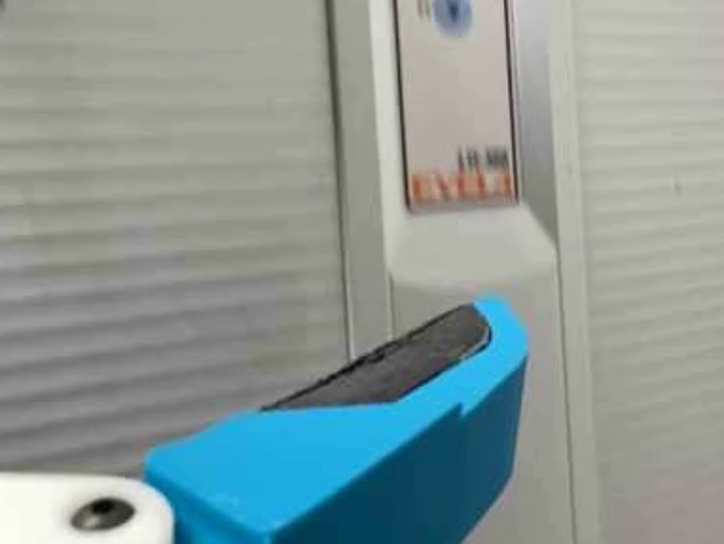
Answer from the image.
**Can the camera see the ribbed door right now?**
Yes

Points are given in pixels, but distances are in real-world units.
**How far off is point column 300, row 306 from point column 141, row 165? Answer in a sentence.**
The distance is about 4.1cm.

